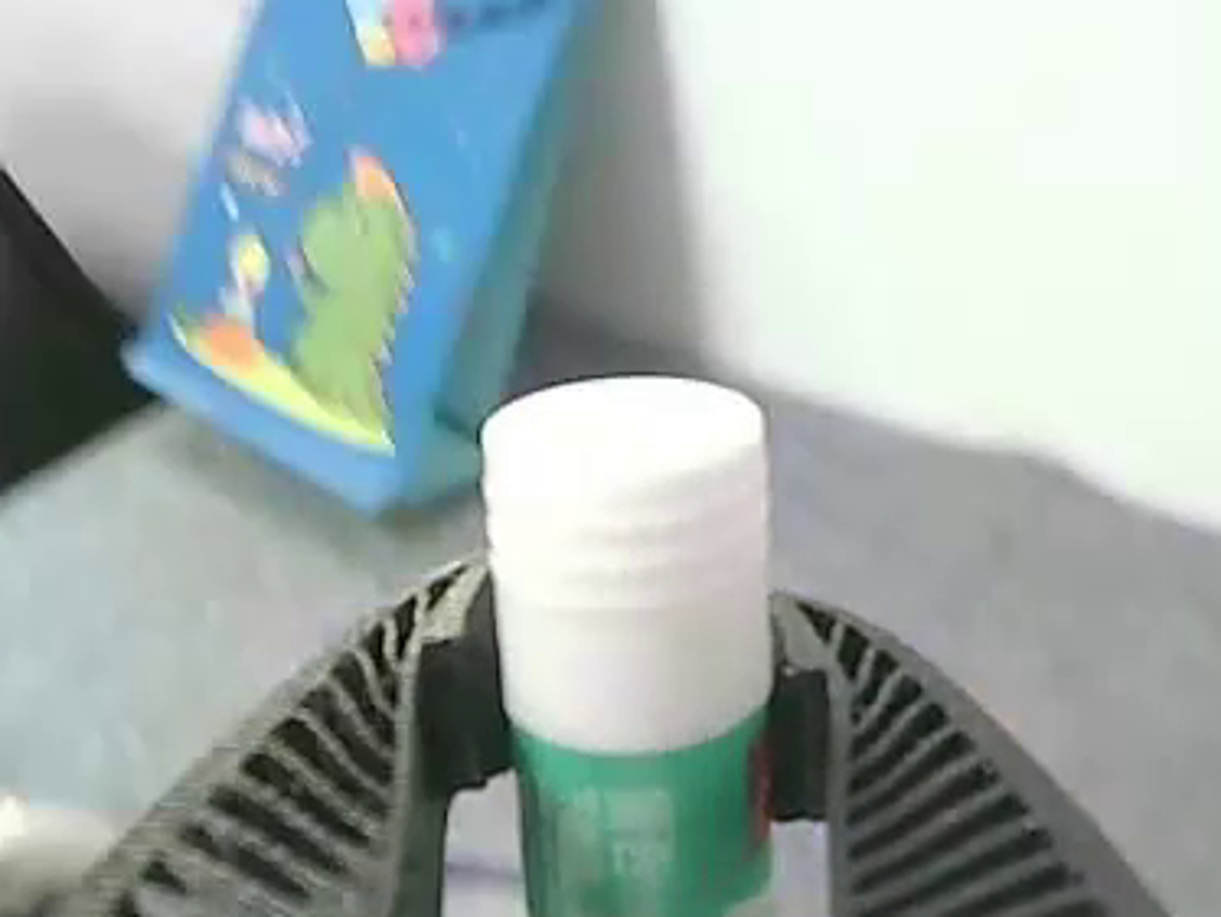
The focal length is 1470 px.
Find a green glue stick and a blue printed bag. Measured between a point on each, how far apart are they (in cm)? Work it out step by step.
Green glue stick: pixel (631, 761), depth ≈ 11.2 cm
Blue printed bag: pixel (386, 177), depth ≈ 60.7 cm
Gap across the image ≈ 17.0 cm
Depth gap = 60.7 − 11.2 = 49.5 cm
Total distance = √(gap across the image² + depth gap²) = √(17.0² + 49.5²) = 52.3 cm
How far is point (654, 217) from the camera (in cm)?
64.8
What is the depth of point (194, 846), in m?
0.091
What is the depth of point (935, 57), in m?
0.519
